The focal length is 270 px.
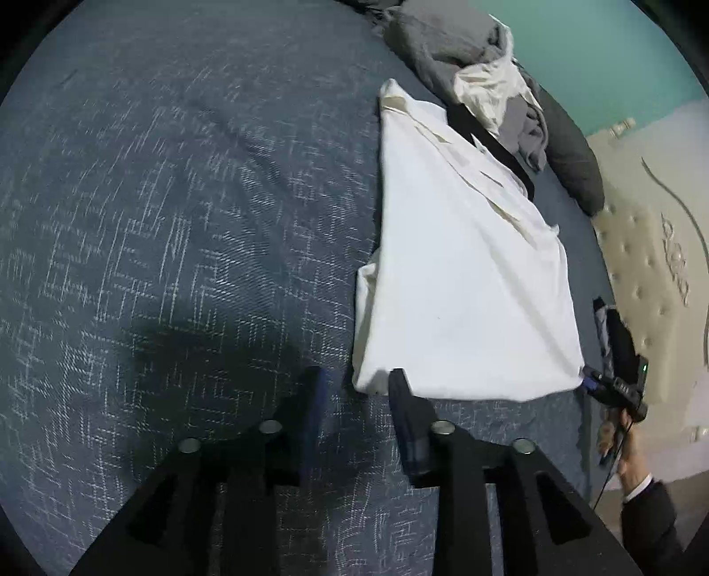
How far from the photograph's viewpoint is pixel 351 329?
126 mm

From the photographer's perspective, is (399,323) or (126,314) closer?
(126,314)

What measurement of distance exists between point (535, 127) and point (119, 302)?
0.838 meters

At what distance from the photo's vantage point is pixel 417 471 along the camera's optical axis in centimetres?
6.1

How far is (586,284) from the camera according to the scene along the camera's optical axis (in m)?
0.548

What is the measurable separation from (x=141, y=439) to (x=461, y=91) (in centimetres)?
50.8

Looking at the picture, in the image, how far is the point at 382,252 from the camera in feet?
0.456

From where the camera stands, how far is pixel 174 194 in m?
0.090

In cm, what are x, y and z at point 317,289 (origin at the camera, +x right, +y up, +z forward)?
(-1.5, 0.6, 12.0)

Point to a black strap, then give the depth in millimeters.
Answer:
[492, 146], 325 millimeters

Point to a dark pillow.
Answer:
(572,160)

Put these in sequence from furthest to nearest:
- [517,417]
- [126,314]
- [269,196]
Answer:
[517,417]
[269,196]
[126,314]

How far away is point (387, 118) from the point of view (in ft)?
0.602

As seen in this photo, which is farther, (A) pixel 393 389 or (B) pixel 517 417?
(B) pixel 517 417

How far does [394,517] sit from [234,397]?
0.104 meters

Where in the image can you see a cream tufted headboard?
(647, 248)

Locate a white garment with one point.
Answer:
(465, 284)

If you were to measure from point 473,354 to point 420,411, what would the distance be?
0.090 m

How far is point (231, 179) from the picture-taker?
107mm

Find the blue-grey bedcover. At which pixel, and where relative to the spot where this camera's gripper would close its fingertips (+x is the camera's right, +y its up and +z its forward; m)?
[177,222], offset (-0.069, 0.066, -0.041)

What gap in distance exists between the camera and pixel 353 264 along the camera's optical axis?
0.135 meters

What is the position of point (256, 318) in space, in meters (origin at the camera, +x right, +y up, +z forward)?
(-0.037, -0.006, 0.101)
